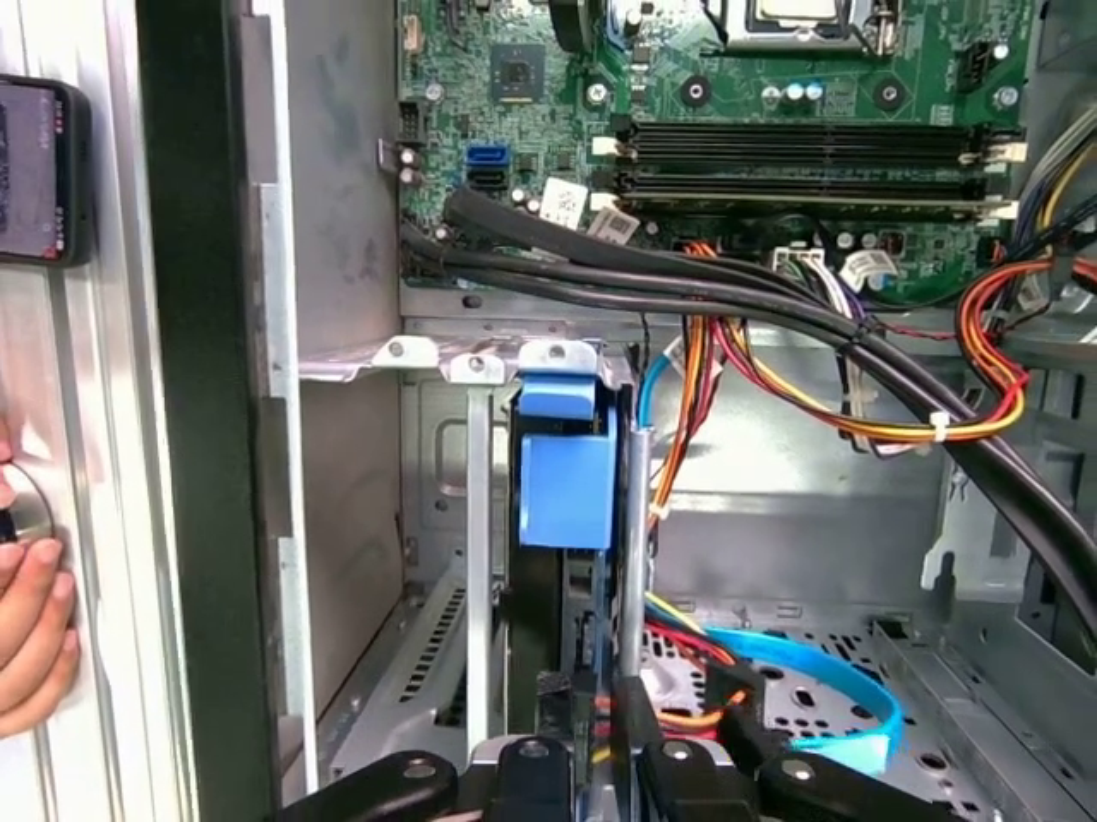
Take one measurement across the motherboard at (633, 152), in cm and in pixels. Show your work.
Real size ≈ 23.5 cm
Endpoints: (401, 152), (1024, 152)
Size in the image = 1024 - 401 = 623 px
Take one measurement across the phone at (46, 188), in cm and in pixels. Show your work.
Real size ≈ 7.8 cm
Endpoints: (46, 81), (46, 264)
Size in the image = 264 - 81 = 183 px
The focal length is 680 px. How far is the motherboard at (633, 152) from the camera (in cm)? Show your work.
Distance = focal length × real size / size in the image = 680 × 23.5 / 623 = 25.7 cm
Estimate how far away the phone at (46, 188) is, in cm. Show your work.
Distance = focal length × real size / size in the image = 680 × 7.8 / 183 = 29.0 cm
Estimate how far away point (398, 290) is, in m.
0.30
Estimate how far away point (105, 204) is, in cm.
31.0
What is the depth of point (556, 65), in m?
0.27
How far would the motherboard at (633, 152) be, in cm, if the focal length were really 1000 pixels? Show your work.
Distance = focal length × real size / size in the image = 1000 × 23.5 / 623 = 37.7 cm
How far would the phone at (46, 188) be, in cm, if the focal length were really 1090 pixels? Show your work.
Distance = focal length × real size / size in the image = 1090 × 7.8 / 183 = 46.5 cm
